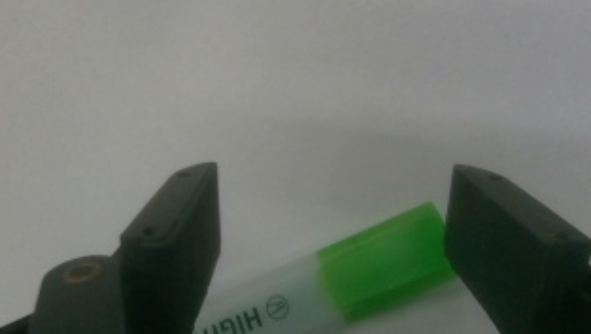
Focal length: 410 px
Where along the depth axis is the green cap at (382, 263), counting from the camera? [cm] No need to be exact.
13 cm
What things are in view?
A white, pen-like object with a green end, a pale surface and your dark gripper fingers are in view.
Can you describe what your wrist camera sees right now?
A white highlighter-like object with a bright green end lies at an angle on a plain, pale surface. Your two dark gripper fingers reach in from the left and right, and the object runs out of view at the bottom of the photo.
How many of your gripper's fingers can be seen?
Two fingers.
